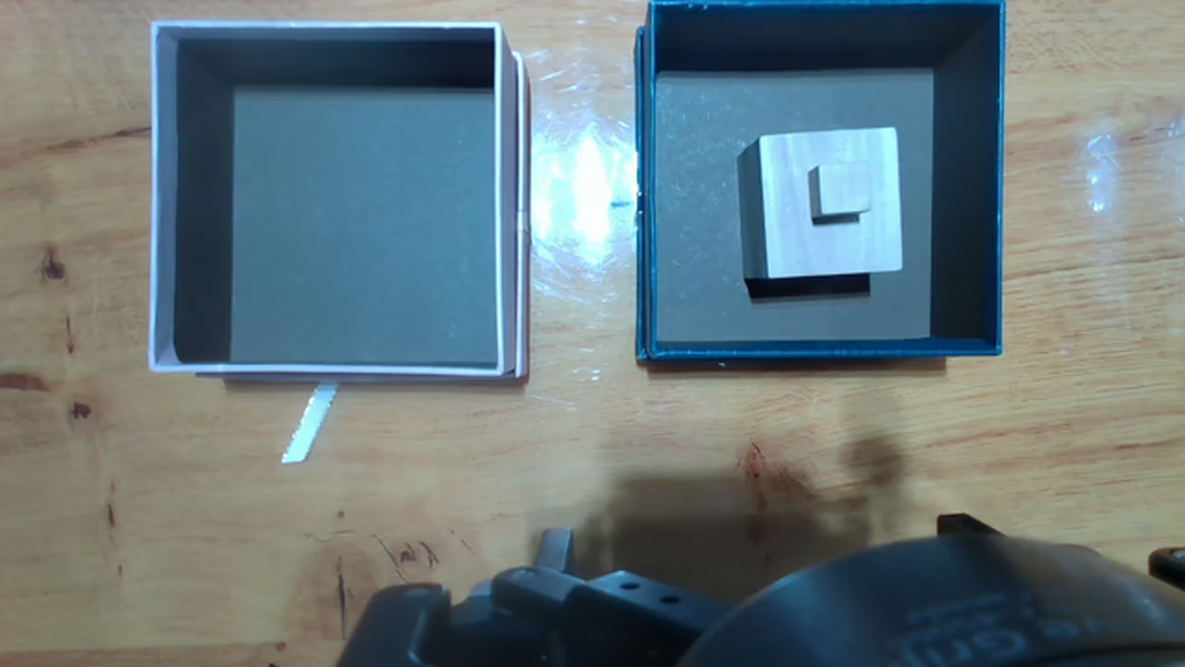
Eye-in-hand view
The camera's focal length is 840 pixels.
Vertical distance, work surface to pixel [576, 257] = 0.0 centimetres
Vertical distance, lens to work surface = 42.6 centimetres
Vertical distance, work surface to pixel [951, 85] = 2.9 centimetres
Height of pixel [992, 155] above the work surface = 7.1 centimetres
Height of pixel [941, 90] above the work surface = 1.9 centimetres
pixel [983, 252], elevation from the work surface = 6.2 centimetres
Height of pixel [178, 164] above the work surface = 6.2 centimetres
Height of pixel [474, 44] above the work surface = 6.2 centimetres
